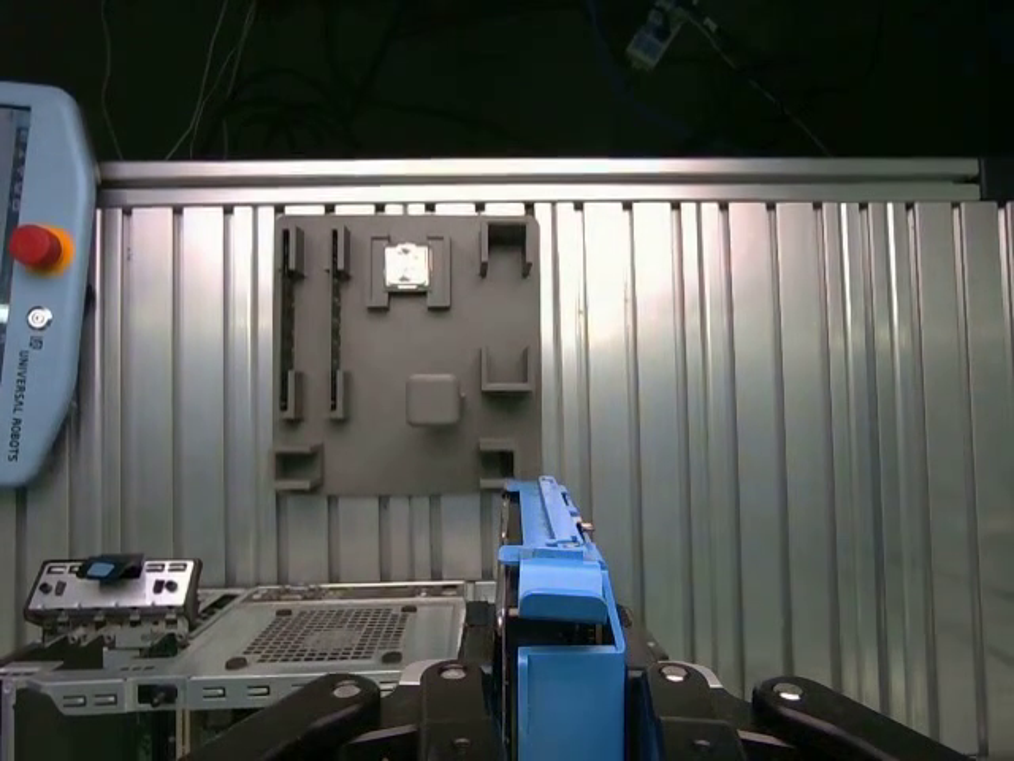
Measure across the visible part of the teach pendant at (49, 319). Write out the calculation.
Physical size ≈ 27.0 cm
Endpoints: (49, 87), (49, 454)
Apparent size = 454 - 87 = 367 px
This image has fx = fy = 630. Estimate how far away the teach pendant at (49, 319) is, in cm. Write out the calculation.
Depth = focal length × physical size / apparent size = 630 × 27.0 / 367 = 46.3 cm
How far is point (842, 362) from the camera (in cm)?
51.6
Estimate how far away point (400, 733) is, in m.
0.098
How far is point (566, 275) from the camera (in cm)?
50.7
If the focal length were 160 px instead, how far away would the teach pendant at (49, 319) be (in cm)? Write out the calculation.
Depth = focal length × physical size / apparent size = 160 × 27.0 / 367 = 11.8 cm
